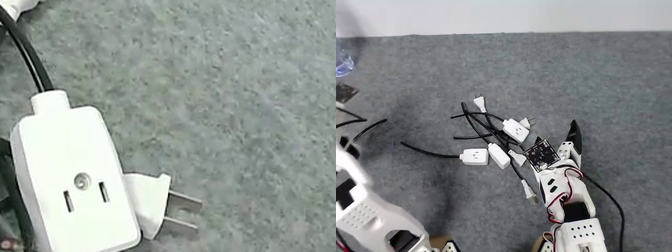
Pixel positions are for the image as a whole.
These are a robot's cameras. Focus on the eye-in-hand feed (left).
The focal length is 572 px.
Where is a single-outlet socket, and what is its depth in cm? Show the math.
Position in the image: (78, 196)
Edges: (22, 190), (119, 162)
Span in the image = sqrt((119 - 22)^2 + (190 - 162)^2) = 101 px
Physical span: about 3.4 cm
Distance from the camera = focal length * physical span / span in the image = 572 * 3.4 / 101 = 19.3 cm
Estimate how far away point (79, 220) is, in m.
0.20
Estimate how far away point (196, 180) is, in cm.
25.3
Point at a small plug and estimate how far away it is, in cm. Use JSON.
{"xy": [155, 204], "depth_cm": 22.0}
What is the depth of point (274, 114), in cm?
30.5
